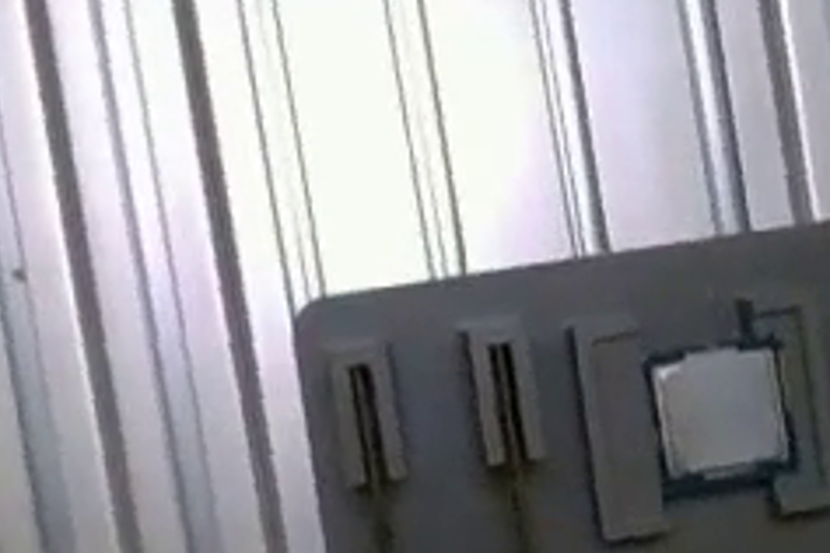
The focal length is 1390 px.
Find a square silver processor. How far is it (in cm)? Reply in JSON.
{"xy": [723, 425], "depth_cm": 35.9}
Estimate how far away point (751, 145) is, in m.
0.374
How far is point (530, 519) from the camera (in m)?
0.369
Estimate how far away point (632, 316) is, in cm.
36.5
